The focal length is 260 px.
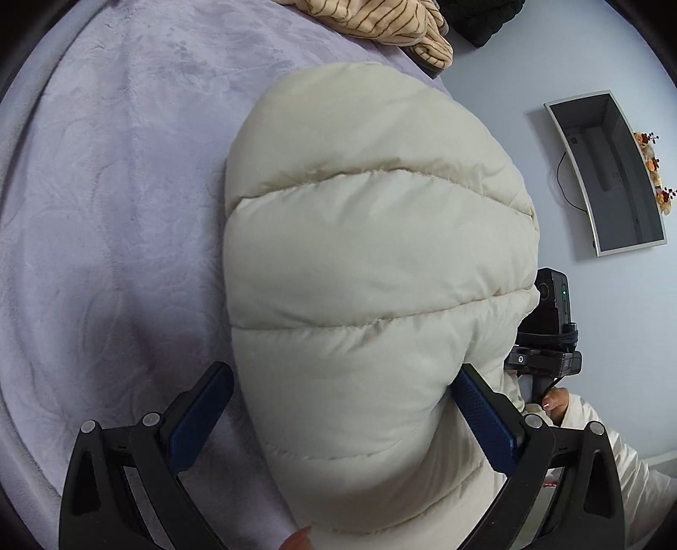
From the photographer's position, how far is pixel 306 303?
7.0 centimetres

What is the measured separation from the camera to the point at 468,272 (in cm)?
7.6

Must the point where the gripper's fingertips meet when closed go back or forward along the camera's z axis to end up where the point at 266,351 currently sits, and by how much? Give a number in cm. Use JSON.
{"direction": "back", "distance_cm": 5.2}

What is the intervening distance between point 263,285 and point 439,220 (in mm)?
54

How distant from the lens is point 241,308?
0.079m

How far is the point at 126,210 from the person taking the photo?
0.267 ft

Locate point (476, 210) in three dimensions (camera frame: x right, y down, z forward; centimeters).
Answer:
(4.7, -2.7, 7.8)

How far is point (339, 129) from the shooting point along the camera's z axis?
2.66 inches

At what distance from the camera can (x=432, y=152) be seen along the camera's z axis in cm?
7.3

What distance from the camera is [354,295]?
2.67 inches

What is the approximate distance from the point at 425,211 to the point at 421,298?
2.5 cm

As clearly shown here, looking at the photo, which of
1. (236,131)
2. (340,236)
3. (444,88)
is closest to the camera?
(340,236)

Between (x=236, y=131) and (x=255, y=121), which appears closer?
(x=255, y=121)

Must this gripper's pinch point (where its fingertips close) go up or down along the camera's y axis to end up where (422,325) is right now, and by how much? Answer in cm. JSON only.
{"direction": "up", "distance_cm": 2.4}

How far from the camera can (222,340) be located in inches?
4.54

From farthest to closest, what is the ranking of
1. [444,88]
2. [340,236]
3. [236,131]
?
[444,88]
[236,131]
[340,236]

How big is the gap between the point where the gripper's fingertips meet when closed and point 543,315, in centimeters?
23.2

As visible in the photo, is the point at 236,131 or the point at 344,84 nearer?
the point at 344,84

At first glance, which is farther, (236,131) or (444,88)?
(444,88)

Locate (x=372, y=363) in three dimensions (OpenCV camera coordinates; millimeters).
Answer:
(9, 21, 70)

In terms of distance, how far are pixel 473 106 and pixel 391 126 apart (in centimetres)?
147.9

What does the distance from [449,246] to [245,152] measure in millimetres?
73

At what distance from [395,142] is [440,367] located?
74 mm

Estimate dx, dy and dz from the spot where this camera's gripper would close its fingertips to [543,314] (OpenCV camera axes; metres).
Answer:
(0.216, -0.007, 0.086)

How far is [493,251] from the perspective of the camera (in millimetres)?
80

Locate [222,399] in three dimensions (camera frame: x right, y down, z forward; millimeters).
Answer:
(-51, 48, 97)

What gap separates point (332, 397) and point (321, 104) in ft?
0.302
